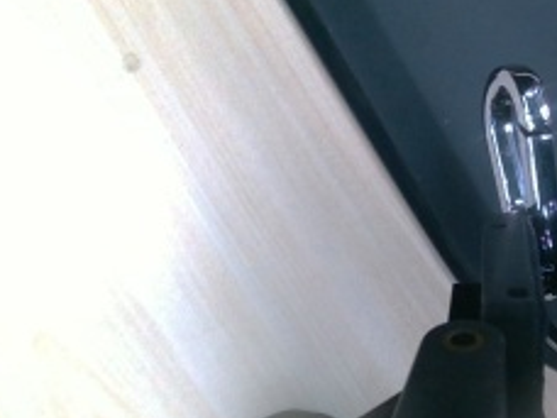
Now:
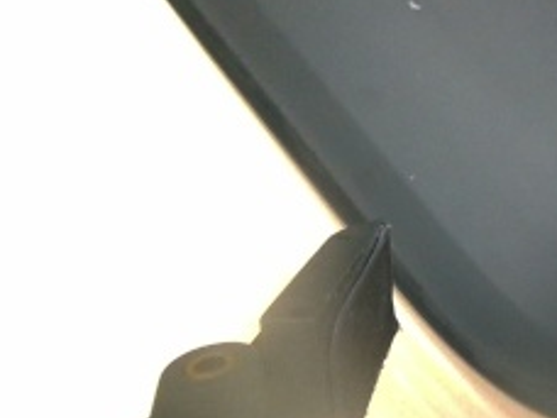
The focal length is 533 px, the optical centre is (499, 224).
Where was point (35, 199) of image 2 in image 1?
[78, 77]
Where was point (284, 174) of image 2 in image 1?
[325, 96]
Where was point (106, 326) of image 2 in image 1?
[149, 210]
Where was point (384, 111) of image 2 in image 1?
[429, 50]
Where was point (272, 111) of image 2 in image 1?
[319, 29]
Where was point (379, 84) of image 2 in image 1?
[427, 21]
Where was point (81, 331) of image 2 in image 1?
[126, 211]
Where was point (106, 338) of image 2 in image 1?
[149, 221]
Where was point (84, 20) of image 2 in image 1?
out of view
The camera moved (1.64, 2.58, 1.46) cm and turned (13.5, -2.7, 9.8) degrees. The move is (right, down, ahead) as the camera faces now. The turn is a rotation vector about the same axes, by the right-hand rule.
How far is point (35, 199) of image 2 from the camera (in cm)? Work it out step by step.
In image 1: (78, 77)
Lens distortion: too large to triangulate
Estimated depth ≈ 17.1 cm
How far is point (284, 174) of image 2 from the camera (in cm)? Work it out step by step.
In image 1: (325, 96)
Lens distortion: small
Corrected for the turn = (325, 96) rotated by (-13.5, 2.7, -9.8) degrees = (348, 252)
Parallax in y = 252 - 174 = 78 px
Pixels from centre = 252 - 224 = 28 px
Depth = (focal length · move down - pixels from centre · move ahead) / parallax = (533 · 2.58 - 28 · 1.46) / 78 = (1375.14 - 40.88) / 78 = 1334.26 / 78 = 17.1 cm
